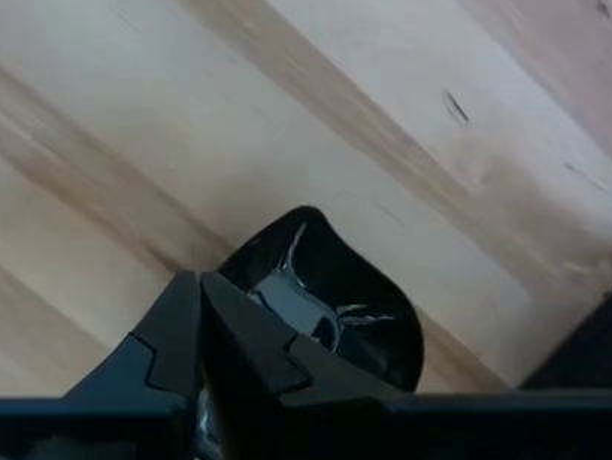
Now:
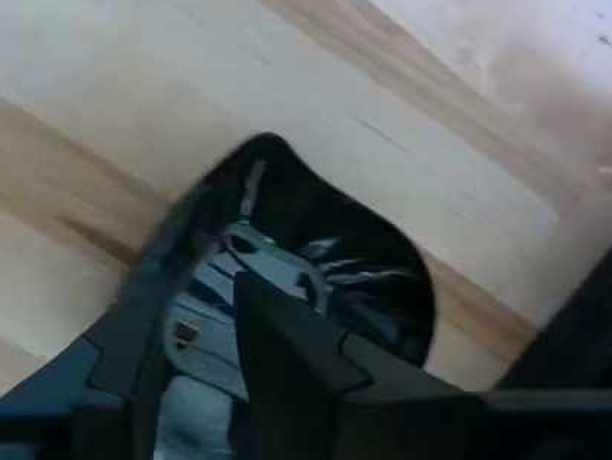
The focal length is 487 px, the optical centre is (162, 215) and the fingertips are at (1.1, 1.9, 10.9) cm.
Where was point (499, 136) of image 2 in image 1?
[485, 229]
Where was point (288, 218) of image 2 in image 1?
[318, 270]
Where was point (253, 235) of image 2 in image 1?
[290, 279]
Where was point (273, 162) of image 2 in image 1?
[310, 226]
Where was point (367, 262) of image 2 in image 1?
[371, 308]
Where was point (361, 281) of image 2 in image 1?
[366, 323]
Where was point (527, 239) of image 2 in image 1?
[504, 314]
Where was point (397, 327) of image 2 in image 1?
[387, 358]
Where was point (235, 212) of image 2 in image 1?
[278, 260]
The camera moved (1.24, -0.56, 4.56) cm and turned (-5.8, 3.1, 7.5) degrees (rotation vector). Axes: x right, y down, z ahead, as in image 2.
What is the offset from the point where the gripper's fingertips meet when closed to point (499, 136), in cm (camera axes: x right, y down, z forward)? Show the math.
Same point in image 1: (485, 229)
Lens distortion: small
With the camera's turn undone = (485, 229) rotated by (5.8, -3.1, -7.5) degrees = (446, 141)
Disparity in x = 446 - 499 = -53 px
Pixels from centre = 446 - 162 = 284 px
Depth = (focal length × move right - pixels from centre × move ahead) / disparity = (487 × 1.24 - 284 × 4.56) / (-53) = (603.88 - 1295.04) / (-53) = -691.16 / (-53) = 13.0 cm
Right of the camera = (x - centre x) × depth / focal length = (499 - 162) × 13.0 / 487 = 9.0 cm
Down from the camera = (y - centre y) × depth / focal length = (136 - 215) × 13.0 / 487 = -2.1 cm
From the fingertips = (right, down, depth) - fingertips = (9.0, -2.1, 13.0) - (1.1, 1.9, 10.9) = (7.9, -4.0, 2.1) cm
If I closed now, would that point be between the fingertips? no
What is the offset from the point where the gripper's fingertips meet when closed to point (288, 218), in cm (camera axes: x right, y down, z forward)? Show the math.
Same point in image 1: (318, 270)
Lens distortion: small
With the camera's turn undone = (318, 270) rotated by (5.8, -3.1, -7.5) degrees = (291, 201)
Disparity in y = 201 - 218 = -17 px
Pixels from centre = 201 - 215 = -14 px
Depth = (focal length × move down - pixels from centre × move ahead) / disparity = (487 × (-0.56) - (-14) × 4.56) / (-17) = (-272.72 - (-63.84)) / (-17) = -208.88 / (-17) = 12.3 cm
Right of the camera = (x - centre x) × depth / focal length = (288 - 162) × 12.3 / 487 = 3.2 cm
Down from the camera = (y - centre y) × depth / focal length = (218 - 215) × 12.3 / 487 = 0.1 cm
From the fingertips = (right, down, depth) - fingertips = (3.2, 0.1, 12.3) - (1.1, 1.9, 10.9) = (2.1, -1.8, 1.4) cm
If I closed now, would that point be between the fingertips? no
